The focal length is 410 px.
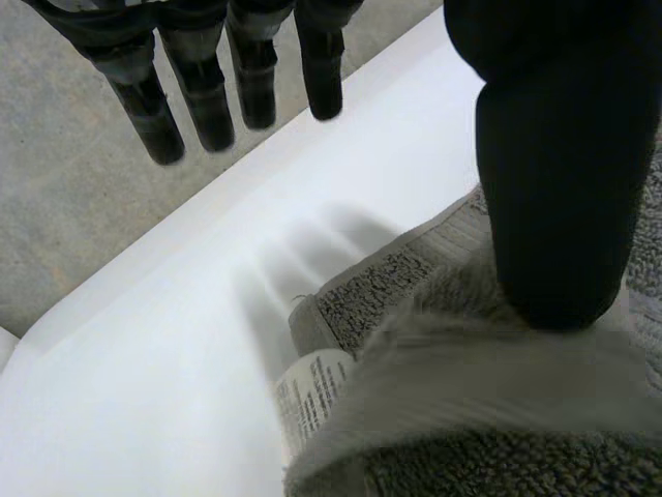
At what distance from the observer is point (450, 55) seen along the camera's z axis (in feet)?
1.320

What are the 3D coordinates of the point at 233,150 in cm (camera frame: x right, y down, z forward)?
(-13.2, -13.6, 54.4)

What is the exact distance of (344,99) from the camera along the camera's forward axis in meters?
0.485

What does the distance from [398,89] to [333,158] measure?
0.374ft

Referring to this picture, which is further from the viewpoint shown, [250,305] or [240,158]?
[240,158]

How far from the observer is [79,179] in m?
0.486

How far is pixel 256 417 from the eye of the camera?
0.562 ft

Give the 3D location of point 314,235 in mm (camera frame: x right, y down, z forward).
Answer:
(-11, -11, 271)

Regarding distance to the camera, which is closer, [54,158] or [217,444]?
[217,444]

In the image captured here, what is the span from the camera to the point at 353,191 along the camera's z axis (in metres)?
0.291

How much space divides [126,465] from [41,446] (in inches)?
4.32

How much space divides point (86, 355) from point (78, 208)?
0.241 metres

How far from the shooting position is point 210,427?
0.599 ft

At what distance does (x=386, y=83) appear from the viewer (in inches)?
17.41

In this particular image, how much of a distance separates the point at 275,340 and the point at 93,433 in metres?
0.129

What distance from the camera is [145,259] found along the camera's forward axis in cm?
44.2

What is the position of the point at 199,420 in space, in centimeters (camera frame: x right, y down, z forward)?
(-6.2, 7.9, 19.0)

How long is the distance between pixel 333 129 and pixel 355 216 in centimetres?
19.0

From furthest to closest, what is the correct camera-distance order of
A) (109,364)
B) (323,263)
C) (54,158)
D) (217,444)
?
(54,158) → (109,364) → (323,263) → (217,444)

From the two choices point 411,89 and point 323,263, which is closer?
point 323,263

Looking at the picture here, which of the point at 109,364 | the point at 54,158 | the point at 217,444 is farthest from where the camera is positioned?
the point at 54,158

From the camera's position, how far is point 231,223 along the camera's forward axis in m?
0.378

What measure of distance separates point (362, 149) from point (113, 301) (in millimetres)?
283
